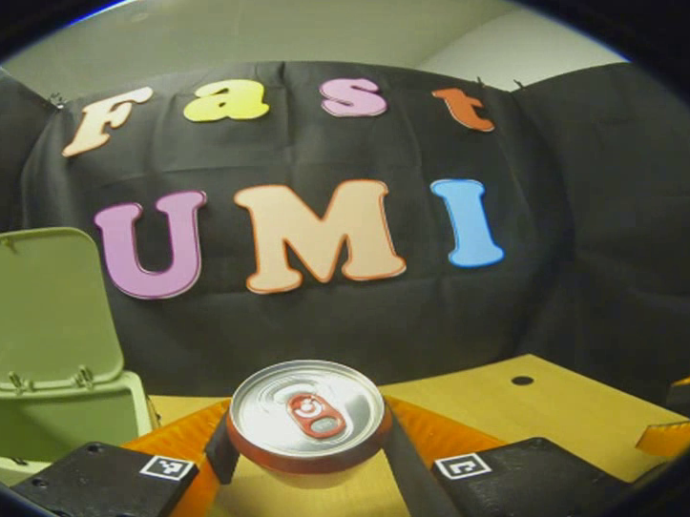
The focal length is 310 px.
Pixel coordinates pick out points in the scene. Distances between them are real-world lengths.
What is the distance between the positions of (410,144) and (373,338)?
0.564m

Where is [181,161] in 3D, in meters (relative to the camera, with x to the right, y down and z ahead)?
(-0.389, -0.280, 0.625)

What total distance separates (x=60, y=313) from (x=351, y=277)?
21.97 inches

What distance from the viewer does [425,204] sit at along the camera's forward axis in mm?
710

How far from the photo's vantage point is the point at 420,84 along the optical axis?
30.83 inches

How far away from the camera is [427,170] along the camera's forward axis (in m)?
0.720

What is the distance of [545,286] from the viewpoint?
2.526 ft

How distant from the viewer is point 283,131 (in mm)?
685

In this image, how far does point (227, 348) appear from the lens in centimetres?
62.3

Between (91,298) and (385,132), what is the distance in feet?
2.467

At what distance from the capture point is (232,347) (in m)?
0.624

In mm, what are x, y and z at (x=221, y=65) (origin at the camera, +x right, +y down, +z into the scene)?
(-373, -738, 734)

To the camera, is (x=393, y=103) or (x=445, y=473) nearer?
(x=445, y=473)

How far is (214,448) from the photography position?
85 millimetres

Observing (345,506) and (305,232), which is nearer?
(345,506)

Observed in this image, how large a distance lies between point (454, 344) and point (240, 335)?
539 millimetres

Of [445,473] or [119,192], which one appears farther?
[119,192]

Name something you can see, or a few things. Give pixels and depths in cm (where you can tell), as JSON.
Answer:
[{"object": "garbage bin", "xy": [38, 423]}, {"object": "wooden desktop", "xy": [544, 414], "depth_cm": 45.4}, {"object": "pop can", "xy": [307, 420], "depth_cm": 10.3}]
